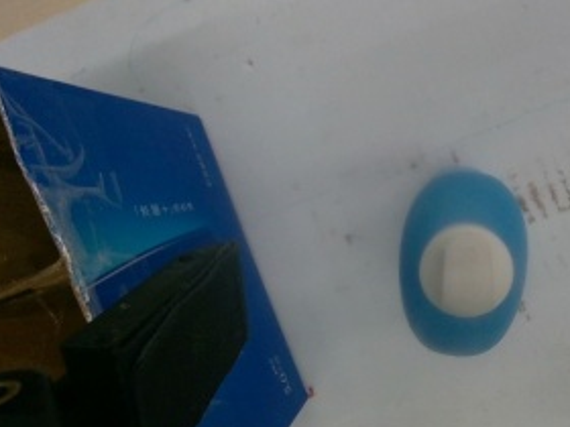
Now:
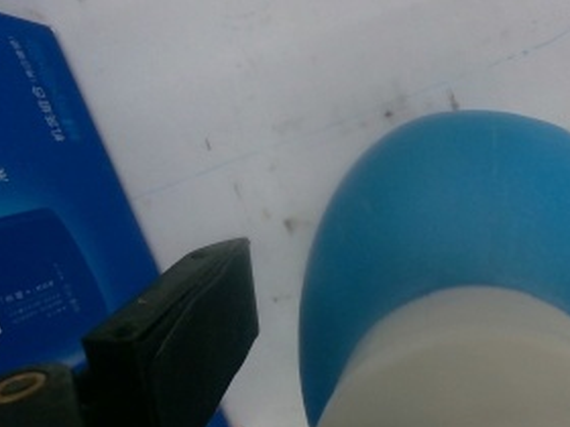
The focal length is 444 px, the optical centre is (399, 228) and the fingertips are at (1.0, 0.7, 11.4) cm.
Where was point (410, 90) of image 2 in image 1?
[427, 150]
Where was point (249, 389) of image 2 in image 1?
[316, 355]
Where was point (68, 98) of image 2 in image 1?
[210, 160]
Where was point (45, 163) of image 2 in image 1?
[205, 200]
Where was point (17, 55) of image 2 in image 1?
[188, 136]
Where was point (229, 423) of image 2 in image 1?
[302, 381]
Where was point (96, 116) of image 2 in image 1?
[223, 171]
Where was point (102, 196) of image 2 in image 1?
[229, 221]
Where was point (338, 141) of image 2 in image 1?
[381, 183]
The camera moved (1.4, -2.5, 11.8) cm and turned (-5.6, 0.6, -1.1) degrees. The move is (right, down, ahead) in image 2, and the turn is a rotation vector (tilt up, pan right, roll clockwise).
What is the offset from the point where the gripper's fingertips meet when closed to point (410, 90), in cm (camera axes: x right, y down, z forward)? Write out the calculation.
In image 1: (427, 150)
Lens distortion: small
With the camera's turn undone = (427, 150) rotated by (5.6, -0.6, 1.1) degrees = (425, 105)
Parallax in x = 425 - 410 = 15 px
Pixels from centre = 425 - 399 = 26 px
Depth = (focal length * move right - pixels from centre * move ahead) / parallax = (444 * 1.4 - 26 * 11.8) / 15 = (621.6 - 306.8) / 15 = 314.8 / 15 = 21.0 cm
Right of the camera = (x - centre x) * depth / focal length = (410 - 399) * 21.0 / 444 = 0.5 cm
Down from the camera = (y - centre y) * depth / focal length = (90 - 228) * 21.0 / 444 = -6.5 cm
From the fingertips = (right, down, depth) - fingertips = (0.5, -6.5, 21.0) - (1.0, 0.7, 11.4) = (-0.5, -7.2, 9.6) cm
Would closing now pinch that exact spot? no
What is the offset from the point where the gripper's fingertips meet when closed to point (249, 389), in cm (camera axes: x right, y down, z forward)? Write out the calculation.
In image 1: (316, 355)
Lens distortion: small
With the camera's turn undone = (316, 355) rotated by (5.6, -0.6, 1.1) degrees = (311, 308)
Parallax in y = 308 - 389 = -81 px
Pixels from centre = 308 - 228 = 80 px
Depth = (focal length * move down - pixels from centre * move ahead) / parallax = (444 * (-2.5) - 80 * 11.8) / (-81) = (-1110 - 944) / (-81) = -2054 / (-81) = 25.4 cm
Right of the camera = (x - centre x) * depth / focal length = (249 - 399) * 25.4 / 444 = -8.6 cm
Down from the camera = (y - centre y) * depth / focal length = (389 - 228) * 25.4 / 444 = 9.2 cm
From the fingertips = (right, down, depth) - fingertips = (-8.6, 9.2, 25.4) - (1.0, 0.7, 11.4) = (-9.6, 8.5, 14.0) cm
Would closing now pinch that exact spot? no
